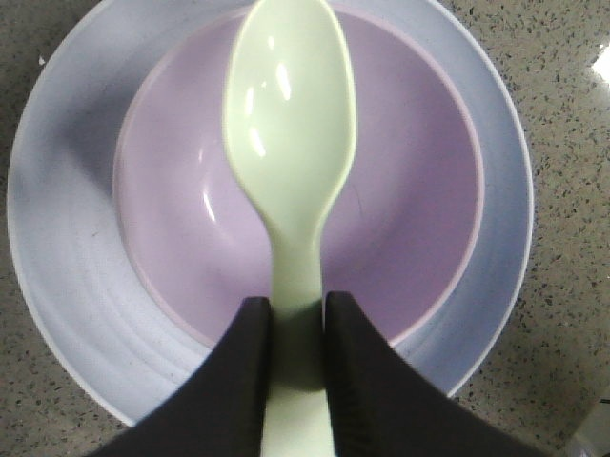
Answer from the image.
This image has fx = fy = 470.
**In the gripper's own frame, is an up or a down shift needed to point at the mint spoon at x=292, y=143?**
up

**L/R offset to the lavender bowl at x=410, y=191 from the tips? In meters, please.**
right by 0.051 meters

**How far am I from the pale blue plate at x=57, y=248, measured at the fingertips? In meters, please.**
0.122 meters

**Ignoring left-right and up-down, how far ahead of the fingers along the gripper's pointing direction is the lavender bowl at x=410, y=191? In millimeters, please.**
94 millimeters

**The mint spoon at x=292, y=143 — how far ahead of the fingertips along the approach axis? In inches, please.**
0.7 inches

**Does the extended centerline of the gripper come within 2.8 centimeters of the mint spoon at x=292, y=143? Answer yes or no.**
no

